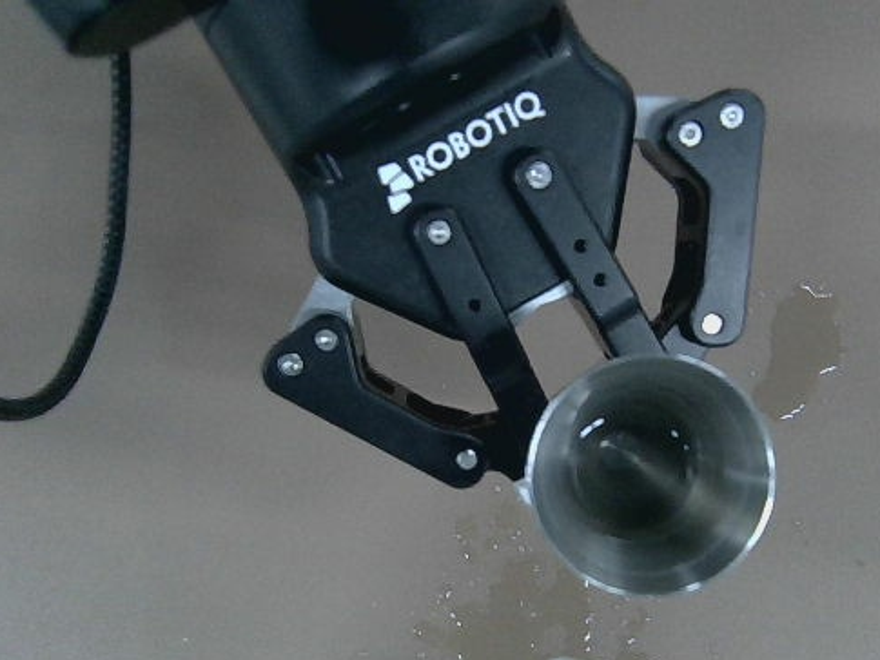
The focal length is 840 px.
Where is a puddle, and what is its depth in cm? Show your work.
Position in the image: (802, 334)
Opposite edges: (785, 419), (821, 286)
Apparent size = √((821 − 785)² + (419 − 286)²) = 138 px
Real size ≈ 6.2 cm
Depth = focal length × real size ÷ apparent size = 840 × 6.2 ÷ 138 = 37.7 cm
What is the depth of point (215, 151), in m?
0.387
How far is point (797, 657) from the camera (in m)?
0.365
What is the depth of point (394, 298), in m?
0.197
